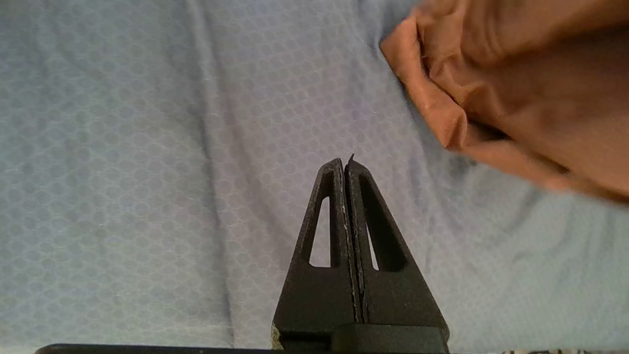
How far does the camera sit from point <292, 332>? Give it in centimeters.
6.8 centimeters
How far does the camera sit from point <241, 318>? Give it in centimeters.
17.6 centimeters
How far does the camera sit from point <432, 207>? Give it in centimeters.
23.7 centimeters
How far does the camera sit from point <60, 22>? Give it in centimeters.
15.0 centimeters
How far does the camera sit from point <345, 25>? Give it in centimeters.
20.9 centimeters
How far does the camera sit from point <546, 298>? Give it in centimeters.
29.0 centimeters
